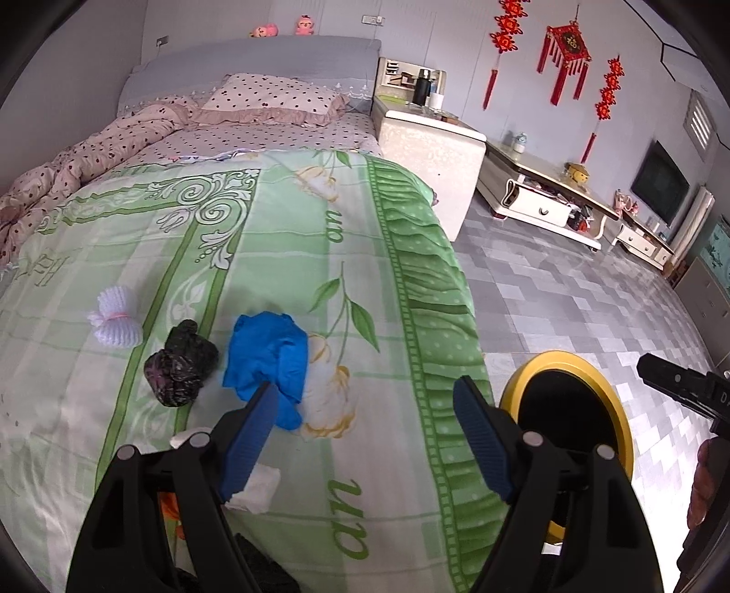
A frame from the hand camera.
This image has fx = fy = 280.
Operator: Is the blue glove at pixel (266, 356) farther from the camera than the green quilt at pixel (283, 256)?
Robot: Nope
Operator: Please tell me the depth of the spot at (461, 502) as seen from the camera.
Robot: Roughly 7.1 inches
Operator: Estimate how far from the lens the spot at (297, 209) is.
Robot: Roughly 16.0 inches
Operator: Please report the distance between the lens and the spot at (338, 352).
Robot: Roughly 10.4 inches
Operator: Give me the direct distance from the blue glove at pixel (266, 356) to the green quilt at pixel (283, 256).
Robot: Roughly 6.7 inches
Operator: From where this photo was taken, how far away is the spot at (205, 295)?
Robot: Roughly 11.8 inches
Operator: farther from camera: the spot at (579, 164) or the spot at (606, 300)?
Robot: The spot at (579, 164)
